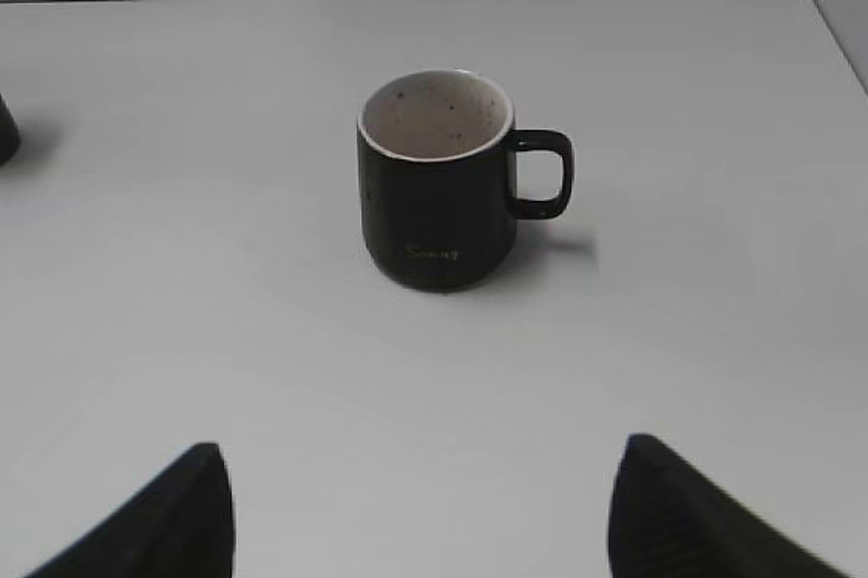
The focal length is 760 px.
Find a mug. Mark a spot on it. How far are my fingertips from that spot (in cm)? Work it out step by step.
Where the fingertips would meet: at (425, 502), depth: about 12.1 cm
Mug: at (440, 139), depth: about 43.5 cm
Forward = object depth - fingertip depth = 43.5 - 12.1 = 31.4 cm
Right of the fingertips: about 0.6 cm
Down from the fingertips: about -14.2 cm
Total distance = sqrt(forward^2 + right^2 + down^2) = sqrt(31.4^2 + 0.6^2 + (-14.2)^2) = 34.5 cm
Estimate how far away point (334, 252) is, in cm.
44.5
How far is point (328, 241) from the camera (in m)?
0.451
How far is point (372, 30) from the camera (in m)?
0.586
